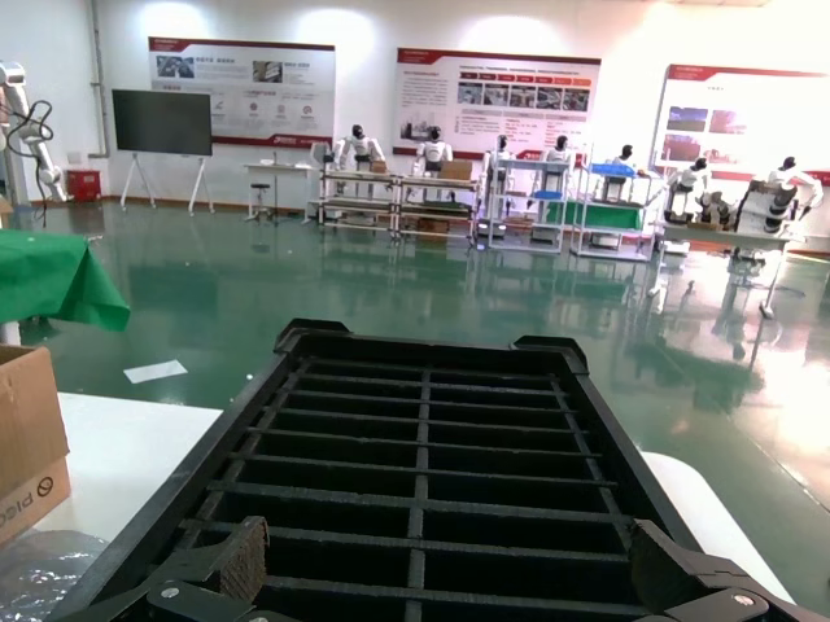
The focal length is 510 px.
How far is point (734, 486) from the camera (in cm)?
194.5
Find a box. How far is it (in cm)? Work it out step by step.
Position in the image: (33, 434)
Edge pixels: (35, 349), (35, 522)
Apparent span = 522 - 349 = 173 px
True span ≈ 16.9 cm
Distance = focal length * true span / apparent span = 510 * 16.9 / 173 = 49.8 cm
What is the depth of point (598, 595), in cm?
30.2
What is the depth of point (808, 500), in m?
1.901
